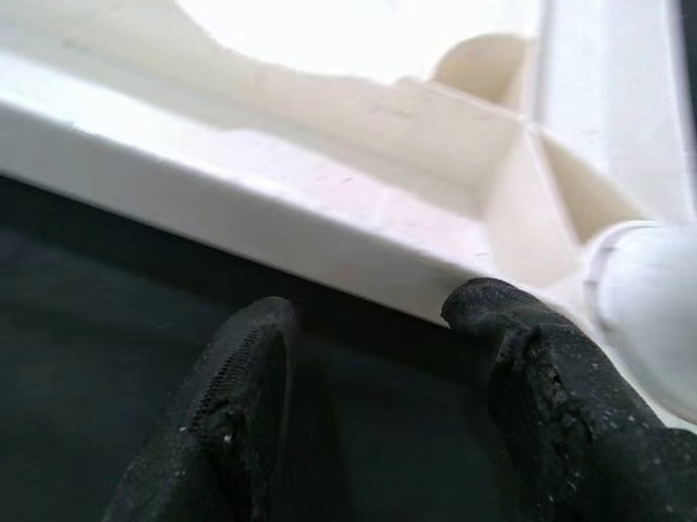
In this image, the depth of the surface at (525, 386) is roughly 2.9 inches.
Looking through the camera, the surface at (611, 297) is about 3.7 inches away.
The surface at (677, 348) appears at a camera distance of 3.2 inches.
